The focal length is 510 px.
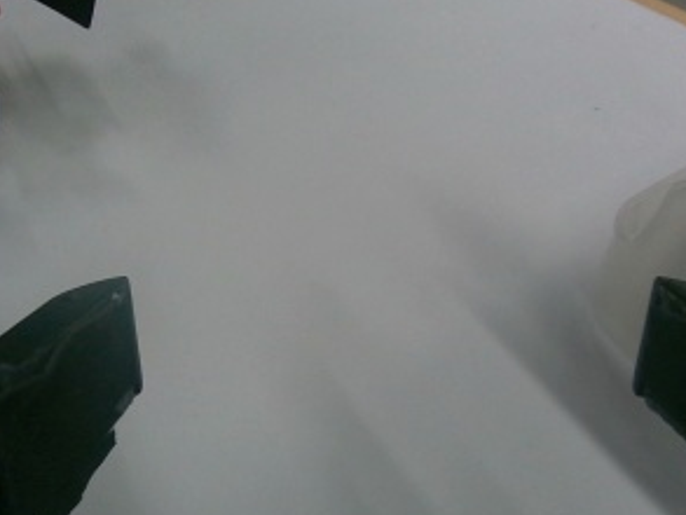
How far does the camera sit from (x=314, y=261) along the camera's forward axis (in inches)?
9.47

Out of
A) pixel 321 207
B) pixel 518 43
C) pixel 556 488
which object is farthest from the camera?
pixel 518 43

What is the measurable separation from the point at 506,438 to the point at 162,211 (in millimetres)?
193

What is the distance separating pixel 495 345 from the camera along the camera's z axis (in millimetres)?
213

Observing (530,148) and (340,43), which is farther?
(340,43)

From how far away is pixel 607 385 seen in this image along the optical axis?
20.2 cm

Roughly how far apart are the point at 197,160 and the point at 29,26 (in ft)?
0.67

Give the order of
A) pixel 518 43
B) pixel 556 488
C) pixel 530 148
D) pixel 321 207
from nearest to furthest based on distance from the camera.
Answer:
pixel 556 488, pixel 321 207, pixel 530 148, pixel 518 43

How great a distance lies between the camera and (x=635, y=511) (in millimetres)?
174

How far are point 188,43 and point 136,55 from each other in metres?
0.04

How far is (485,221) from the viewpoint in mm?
255

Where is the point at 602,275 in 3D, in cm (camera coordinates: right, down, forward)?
(11.9, 0.8, 23.2)

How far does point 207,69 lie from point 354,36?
0.349 feet

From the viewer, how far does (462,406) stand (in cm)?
19.7

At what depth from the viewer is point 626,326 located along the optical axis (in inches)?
8.34

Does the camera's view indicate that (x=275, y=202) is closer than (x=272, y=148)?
Yes

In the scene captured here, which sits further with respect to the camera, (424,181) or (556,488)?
(424,181)

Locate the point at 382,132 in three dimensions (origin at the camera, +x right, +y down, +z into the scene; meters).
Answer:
(0.023, -0.073, 0.298)

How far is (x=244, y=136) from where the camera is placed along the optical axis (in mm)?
297

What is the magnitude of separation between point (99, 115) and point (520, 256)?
258mm

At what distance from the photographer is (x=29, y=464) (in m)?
0.06

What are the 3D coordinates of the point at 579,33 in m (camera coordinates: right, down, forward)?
(0.169, -0.160, 0.364)

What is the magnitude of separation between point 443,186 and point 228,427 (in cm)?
16.1
